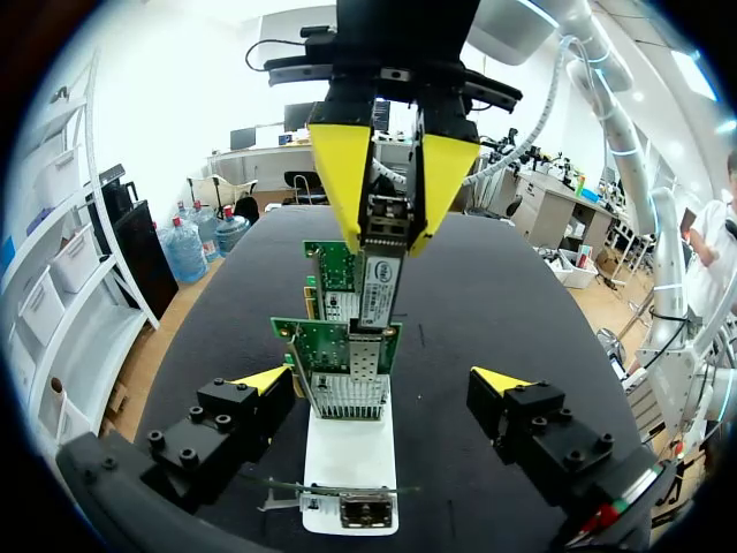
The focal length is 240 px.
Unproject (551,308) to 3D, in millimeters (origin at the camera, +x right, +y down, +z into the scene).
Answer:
(308, 48, 356)

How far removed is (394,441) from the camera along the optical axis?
19.4cm

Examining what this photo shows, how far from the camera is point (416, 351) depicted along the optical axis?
0.281 m

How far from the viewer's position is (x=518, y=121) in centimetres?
207.1

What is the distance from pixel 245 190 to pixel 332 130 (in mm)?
2129

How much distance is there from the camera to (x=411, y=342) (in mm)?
292

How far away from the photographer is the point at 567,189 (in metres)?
1.665

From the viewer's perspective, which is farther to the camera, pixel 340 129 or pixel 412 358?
pixel 412 358

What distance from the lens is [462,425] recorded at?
0.681ft

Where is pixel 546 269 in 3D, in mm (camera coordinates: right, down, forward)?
(376, -29, 455)

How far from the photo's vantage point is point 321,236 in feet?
1.560

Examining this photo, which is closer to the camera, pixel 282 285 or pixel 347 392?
pixel 347 392

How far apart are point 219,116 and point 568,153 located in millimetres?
4243

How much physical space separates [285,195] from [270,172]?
0.409 metres

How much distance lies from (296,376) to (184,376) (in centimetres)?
20.5

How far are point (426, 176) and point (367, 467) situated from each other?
223 mm

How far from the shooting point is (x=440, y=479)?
0.531ft

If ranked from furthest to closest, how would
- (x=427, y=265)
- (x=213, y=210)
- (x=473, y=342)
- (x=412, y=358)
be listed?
(x=213, y=210) > (x=427, y=265) > (x=473, y=342) > (x=412, y=358)

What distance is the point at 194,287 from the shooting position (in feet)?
4.517

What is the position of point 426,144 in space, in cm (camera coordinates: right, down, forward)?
(2.2, -6.5, 10.0)

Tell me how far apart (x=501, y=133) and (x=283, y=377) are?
3132 millimetres

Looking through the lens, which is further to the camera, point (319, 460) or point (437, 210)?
point (319, 460)

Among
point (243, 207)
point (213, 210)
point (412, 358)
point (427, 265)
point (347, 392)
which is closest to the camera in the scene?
point (347, 392)
